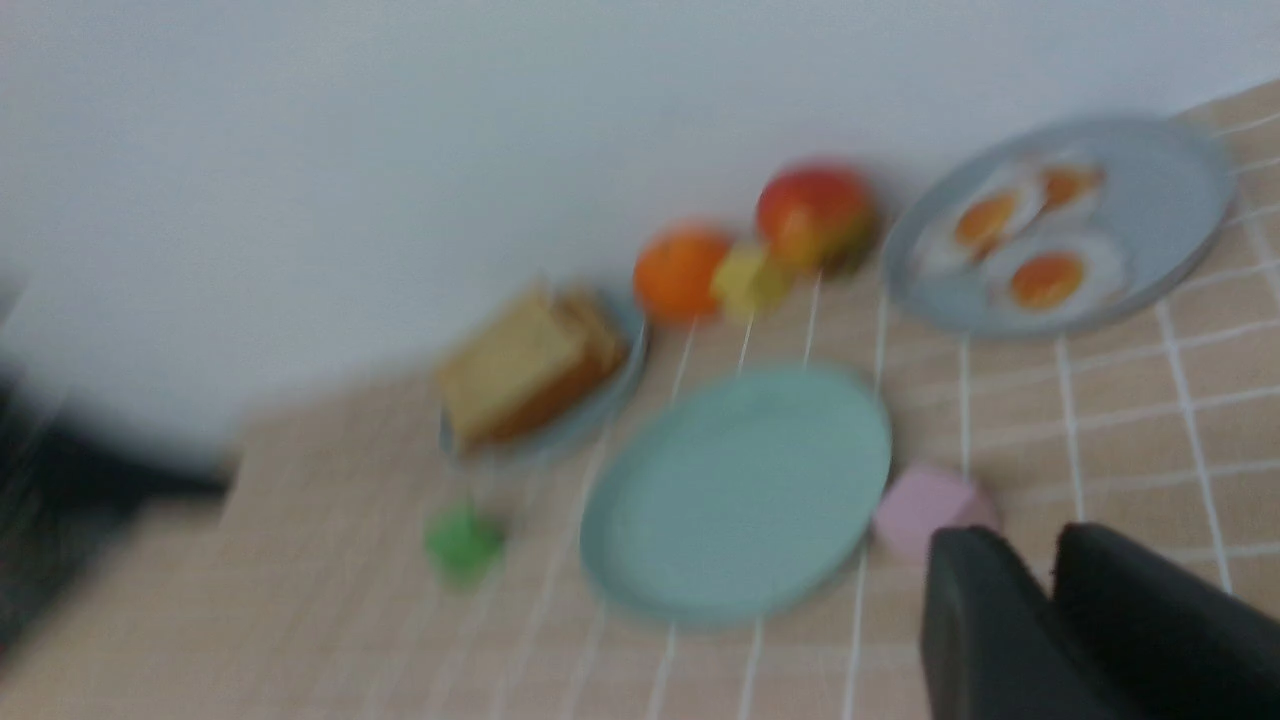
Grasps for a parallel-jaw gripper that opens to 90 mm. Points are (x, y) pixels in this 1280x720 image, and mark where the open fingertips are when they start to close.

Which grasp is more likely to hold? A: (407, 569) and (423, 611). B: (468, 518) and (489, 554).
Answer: B

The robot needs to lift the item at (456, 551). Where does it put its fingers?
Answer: [[444, 591], [491, 493]]

